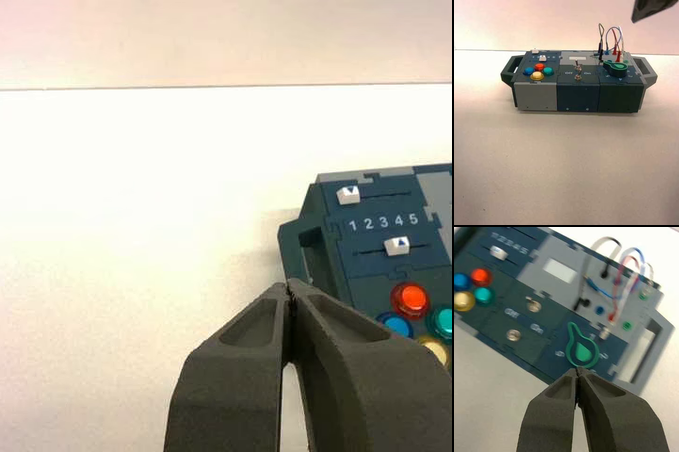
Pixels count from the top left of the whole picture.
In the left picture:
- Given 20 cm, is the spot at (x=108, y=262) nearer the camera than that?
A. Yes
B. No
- B
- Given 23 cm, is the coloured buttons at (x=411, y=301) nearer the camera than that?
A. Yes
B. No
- B
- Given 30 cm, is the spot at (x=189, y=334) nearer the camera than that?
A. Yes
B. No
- B
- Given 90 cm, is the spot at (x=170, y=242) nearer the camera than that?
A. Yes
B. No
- A
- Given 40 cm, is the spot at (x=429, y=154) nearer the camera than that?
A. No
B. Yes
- A
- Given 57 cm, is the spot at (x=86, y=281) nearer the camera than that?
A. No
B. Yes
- B
